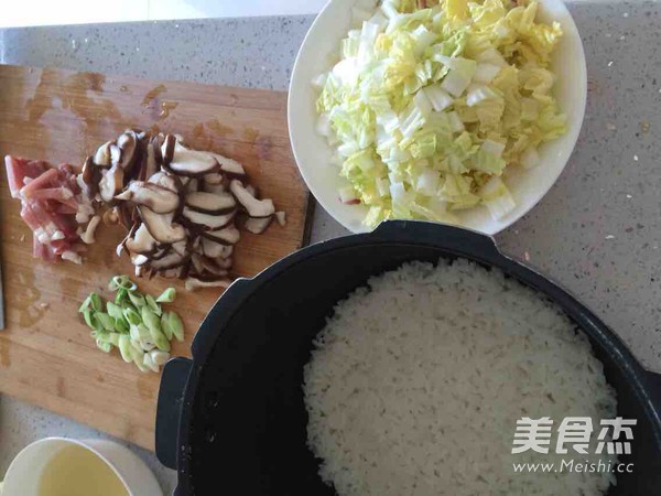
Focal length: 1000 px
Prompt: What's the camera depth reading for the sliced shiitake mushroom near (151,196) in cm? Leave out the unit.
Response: 76.4

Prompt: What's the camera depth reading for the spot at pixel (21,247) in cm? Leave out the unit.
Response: 89.4

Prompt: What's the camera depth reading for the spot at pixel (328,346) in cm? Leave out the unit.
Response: 71.8

